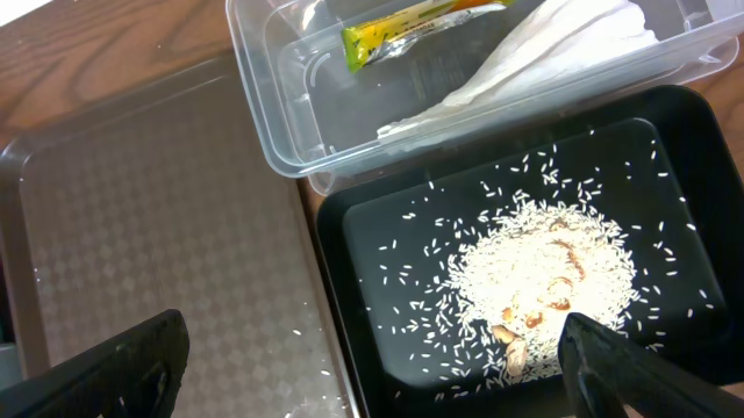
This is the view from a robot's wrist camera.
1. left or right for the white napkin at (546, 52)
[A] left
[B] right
B
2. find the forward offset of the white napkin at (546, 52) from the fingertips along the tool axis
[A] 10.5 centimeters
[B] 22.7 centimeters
B
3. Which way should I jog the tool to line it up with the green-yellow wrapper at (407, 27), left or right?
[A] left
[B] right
B
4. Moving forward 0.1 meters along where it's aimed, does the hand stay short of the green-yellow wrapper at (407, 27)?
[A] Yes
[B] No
A
